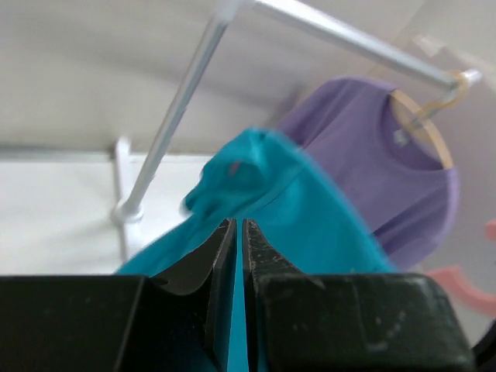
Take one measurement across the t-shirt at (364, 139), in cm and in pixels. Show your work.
Real span ≈ 42.6 cm
Opposite edges: (319, 87), (446, 235)
Span in pixels = √((446 − 319)² + (235 − 87)²) = 195 px
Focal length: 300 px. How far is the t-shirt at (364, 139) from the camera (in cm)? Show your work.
Distance = focal length × real span ÷ span in pixels = 300 × 42.6 ÷ 195 = 65.5 cm
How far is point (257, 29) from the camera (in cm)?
59.6
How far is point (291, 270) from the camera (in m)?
0.083
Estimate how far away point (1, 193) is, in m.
0.543
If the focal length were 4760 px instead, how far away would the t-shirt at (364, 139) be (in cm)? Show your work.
Distance = focal length × real span ÷ span in pixels = 4760 × 42.6 ÷ 195 = 1039.9 cm
